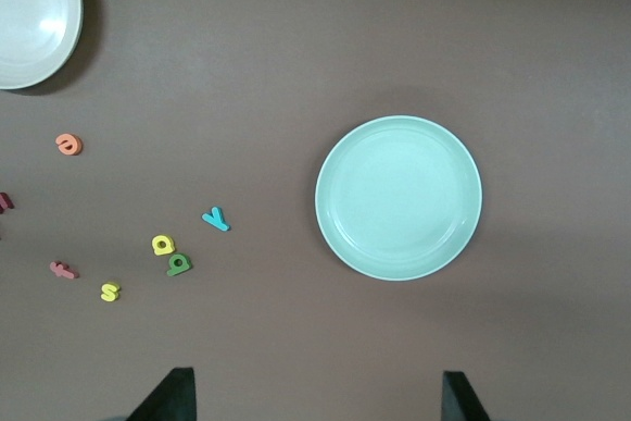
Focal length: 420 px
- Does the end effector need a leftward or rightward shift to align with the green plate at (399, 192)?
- From what I can see, right.
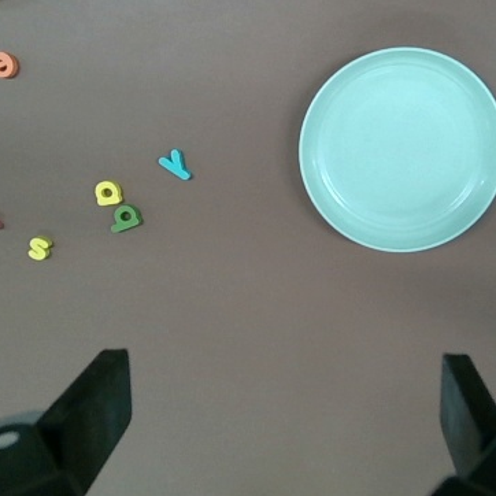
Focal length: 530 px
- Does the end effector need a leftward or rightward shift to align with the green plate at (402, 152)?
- From what I can see, right.
